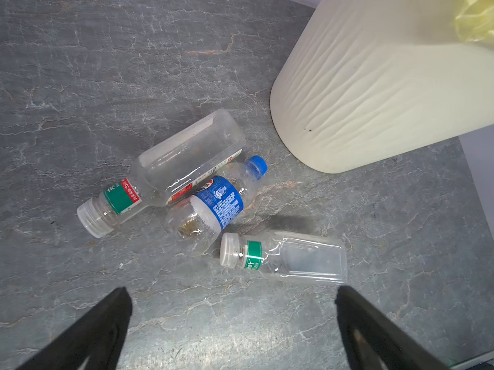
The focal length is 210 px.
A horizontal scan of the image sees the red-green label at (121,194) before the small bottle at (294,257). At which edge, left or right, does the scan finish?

right

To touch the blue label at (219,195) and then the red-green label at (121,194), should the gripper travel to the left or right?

left

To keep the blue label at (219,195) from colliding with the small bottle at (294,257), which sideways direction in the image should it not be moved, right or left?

right

